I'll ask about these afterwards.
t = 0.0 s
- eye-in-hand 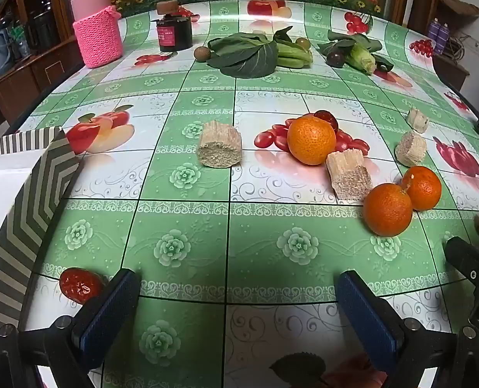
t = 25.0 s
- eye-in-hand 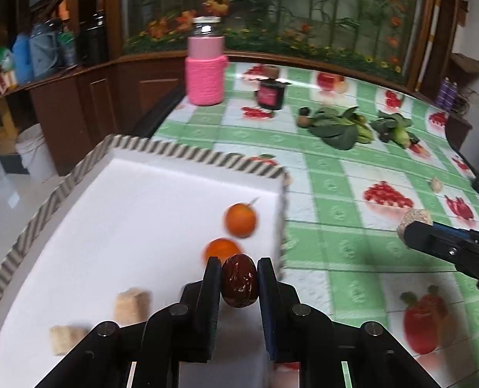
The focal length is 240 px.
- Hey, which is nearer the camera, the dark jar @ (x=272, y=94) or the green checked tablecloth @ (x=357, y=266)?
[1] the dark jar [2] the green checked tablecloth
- 2
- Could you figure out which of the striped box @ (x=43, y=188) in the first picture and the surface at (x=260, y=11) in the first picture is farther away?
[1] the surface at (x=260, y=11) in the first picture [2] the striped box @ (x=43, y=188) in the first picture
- 1
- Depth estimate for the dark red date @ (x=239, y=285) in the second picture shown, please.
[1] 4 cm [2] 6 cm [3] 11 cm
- 3
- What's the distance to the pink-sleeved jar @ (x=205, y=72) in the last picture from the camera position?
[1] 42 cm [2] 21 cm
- 1
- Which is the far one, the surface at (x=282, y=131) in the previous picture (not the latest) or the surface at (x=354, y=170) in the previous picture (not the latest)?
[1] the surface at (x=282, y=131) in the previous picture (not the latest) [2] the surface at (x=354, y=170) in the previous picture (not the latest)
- 1
